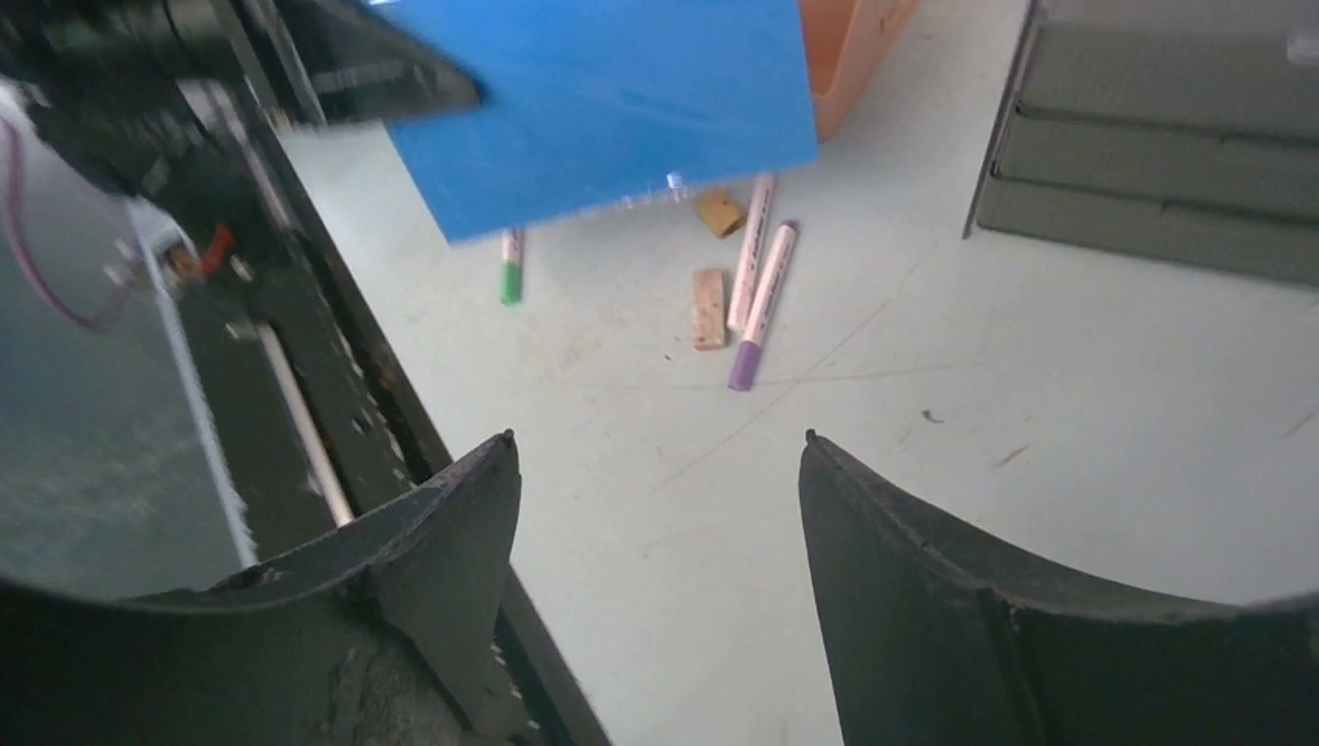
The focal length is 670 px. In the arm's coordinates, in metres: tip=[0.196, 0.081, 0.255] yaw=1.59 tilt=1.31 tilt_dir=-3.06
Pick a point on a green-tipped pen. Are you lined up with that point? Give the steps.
Green-tipped pen: pixel (512, 264)
Going straight down, the gripper lands at: (761, 579)
Offset right in the image ≈ -0.169 m
Offset up in the image ≈ 0.226 m
Image right, in the arm's axes = (cos(yaw), sin(yaw)) = (cos(1.59), sin(1.59)) = (-0.019, 1.000)
Image up, in the arm's axes = (-sin(yaw), cos(yaw)) = (-1.000, -0.019)
Move = offset right × image right + offset up × image up = -0.169 × (-0.019, 1.000) + 0.226 × (-1.000, -0.019) = (-0.223, -0.173) m
Goal = tip + move = (0.196, 0.081) + (-0.223, -0.173) = (-0.027, -0.092) m
Distance to move = √((-0.223)² + (-0.173)²) = 0.282 m
Lined up (within 0.02 m)? 0.282 ≥ 0.02, so no
